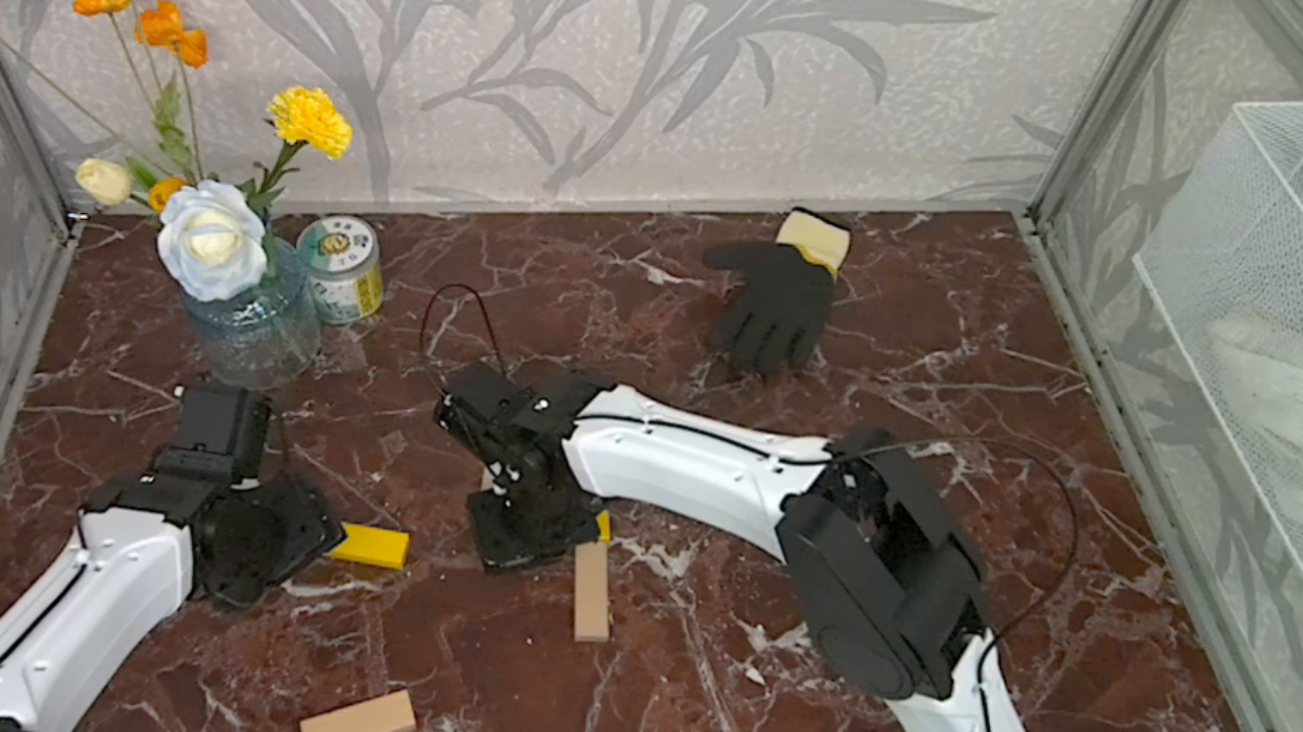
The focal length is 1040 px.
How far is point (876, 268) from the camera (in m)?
1.188
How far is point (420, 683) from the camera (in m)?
0.880
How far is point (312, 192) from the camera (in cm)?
125.7
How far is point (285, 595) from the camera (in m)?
0.930
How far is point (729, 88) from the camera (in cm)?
115.2
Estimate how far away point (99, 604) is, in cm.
53.3
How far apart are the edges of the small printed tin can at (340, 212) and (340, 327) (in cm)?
12.3
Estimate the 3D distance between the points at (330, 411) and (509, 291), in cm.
24.4
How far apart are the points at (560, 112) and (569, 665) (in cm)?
59.8
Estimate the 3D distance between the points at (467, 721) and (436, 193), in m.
0.627
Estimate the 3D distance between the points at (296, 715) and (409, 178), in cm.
62.4
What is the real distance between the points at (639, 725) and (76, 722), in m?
0.495
